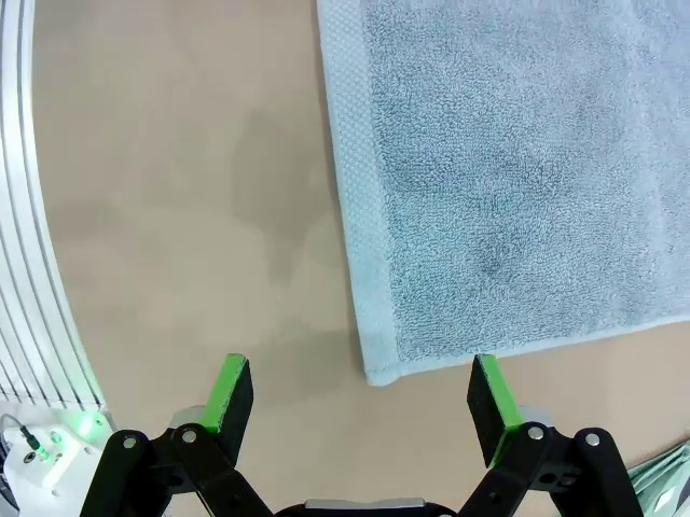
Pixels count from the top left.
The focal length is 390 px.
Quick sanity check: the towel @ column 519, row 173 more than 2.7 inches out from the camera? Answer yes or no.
Yes.
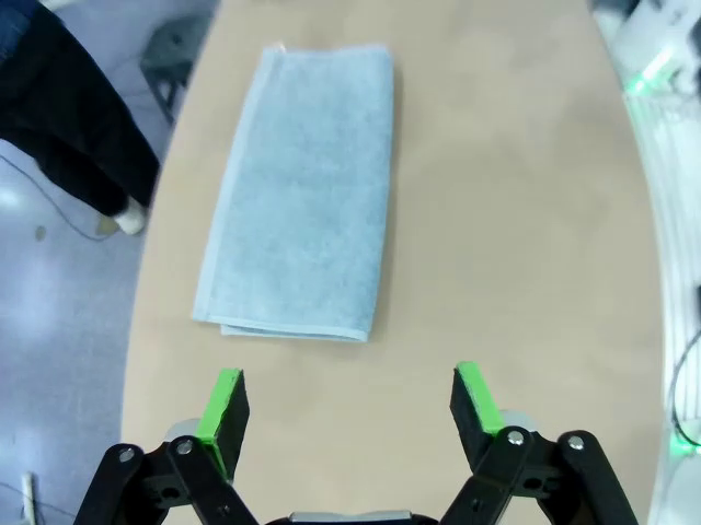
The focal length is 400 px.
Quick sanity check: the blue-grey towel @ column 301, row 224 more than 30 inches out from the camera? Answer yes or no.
No.
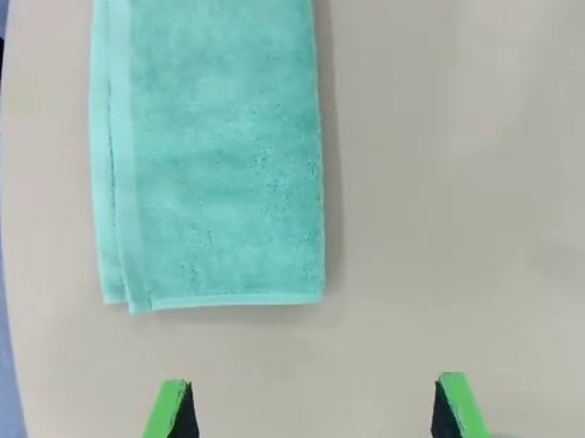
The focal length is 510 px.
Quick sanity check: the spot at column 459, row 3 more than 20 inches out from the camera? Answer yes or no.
No.
